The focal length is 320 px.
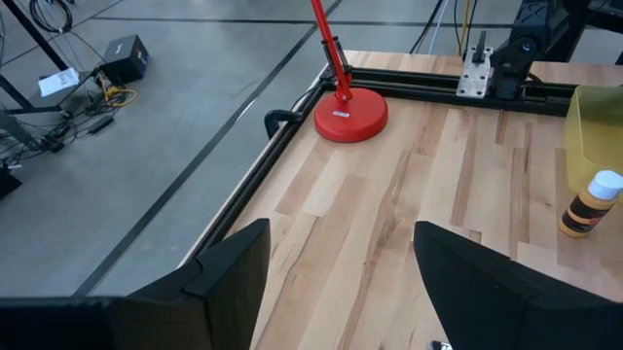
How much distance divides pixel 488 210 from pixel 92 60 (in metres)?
3.73

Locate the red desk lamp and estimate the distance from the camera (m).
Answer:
(351, 115), 0.609 m

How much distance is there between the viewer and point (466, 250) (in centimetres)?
8.1

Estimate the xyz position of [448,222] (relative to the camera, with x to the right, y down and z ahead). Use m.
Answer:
(0.193, 0.064, 0.453)

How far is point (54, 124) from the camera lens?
2.50 meters

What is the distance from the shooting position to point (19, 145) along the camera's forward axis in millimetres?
2343

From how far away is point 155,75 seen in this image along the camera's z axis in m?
2.83

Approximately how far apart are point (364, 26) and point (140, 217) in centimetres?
231.2

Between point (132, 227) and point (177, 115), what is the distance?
97.9 cm

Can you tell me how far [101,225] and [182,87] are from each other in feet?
4.38

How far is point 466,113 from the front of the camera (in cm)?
59.5

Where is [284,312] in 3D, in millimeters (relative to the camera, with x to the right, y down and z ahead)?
(-38, 175, 408)

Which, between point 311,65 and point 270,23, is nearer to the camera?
point 311,65

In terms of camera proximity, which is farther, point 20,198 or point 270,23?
point 270,23

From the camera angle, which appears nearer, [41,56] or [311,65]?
[311,65]

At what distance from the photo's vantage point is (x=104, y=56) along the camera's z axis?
2.78 meters

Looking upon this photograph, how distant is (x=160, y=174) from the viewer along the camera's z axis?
194.1cm

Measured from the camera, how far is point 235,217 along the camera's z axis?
521mm
